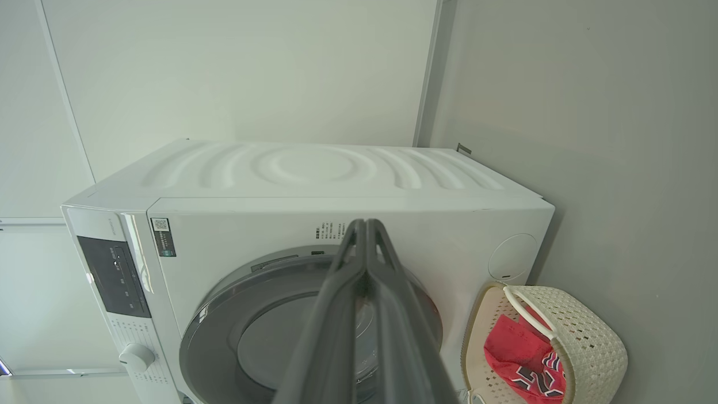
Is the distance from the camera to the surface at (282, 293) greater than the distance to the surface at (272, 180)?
no
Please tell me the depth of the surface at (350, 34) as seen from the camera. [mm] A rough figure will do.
906 mm
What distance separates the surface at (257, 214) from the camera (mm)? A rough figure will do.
420 mm
